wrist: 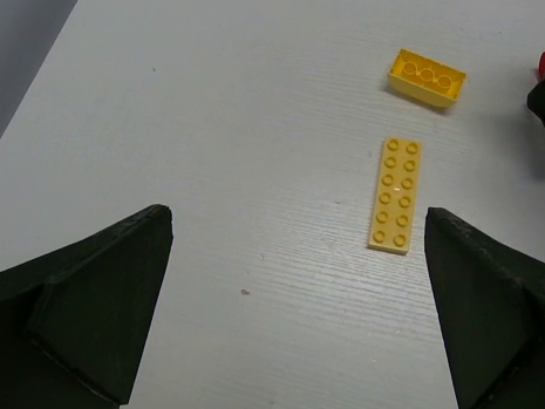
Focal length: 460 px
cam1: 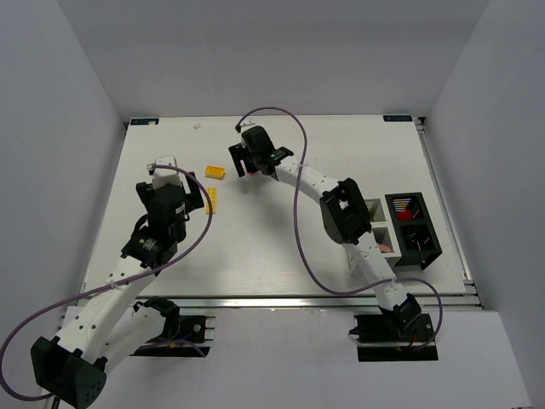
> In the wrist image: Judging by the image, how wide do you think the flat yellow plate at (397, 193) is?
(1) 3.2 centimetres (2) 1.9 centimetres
1
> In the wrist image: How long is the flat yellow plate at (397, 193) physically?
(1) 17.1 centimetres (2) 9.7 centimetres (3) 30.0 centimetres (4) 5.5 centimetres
2
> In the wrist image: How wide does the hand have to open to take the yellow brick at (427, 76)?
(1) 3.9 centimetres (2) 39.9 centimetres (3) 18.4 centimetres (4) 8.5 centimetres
1
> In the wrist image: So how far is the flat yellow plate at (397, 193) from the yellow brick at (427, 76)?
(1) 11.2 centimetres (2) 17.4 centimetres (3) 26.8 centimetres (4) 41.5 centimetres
1
